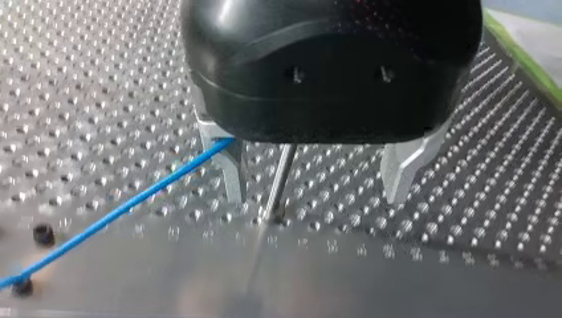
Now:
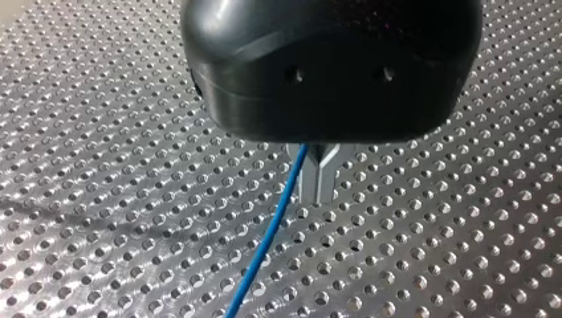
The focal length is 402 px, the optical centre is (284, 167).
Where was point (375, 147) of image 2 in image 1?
hidden
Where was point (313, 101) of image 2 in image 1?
on the gripper
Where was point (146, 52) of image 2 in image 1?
out of view
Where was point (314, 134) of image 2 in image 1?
on the gripper
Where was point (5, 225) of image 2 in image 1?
out of view
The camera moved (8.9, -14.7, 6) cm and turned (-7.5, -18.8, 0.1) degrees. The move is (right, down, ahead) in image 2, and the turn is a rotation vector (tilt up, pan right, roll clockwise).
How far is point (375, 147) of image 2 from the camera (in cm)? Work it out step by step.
Same point in image 1: hidden, so can't triangulate
Estimated depth ≈ 33.1 cm
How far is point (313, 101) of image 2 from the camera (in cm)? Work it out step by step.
Same point in image 1: it moves with the camera, so can't triangulate
Estimated depth ≈ 8.4 cm
